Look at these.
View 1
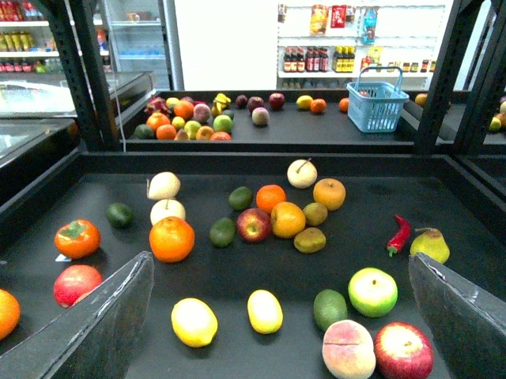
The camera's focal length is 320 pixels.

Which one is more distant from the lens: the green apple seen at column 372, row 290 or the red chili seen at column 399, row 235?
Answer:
the red chili
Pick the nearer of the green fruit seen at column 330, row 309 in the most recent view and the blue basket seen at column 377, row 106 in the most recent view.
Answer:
the green fruit
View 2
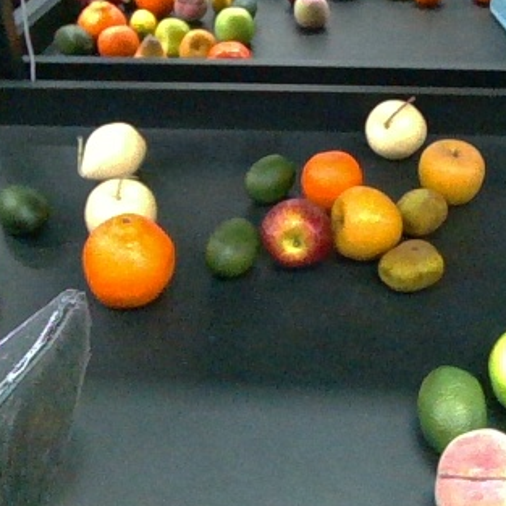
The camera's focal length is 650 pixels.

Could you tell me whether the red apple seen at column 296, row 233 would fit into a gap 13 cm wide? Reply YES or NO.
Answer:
YES
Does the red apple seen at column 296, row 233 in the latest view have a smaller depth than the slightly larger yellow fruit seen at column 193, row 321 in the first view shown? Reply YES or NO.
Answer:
NO
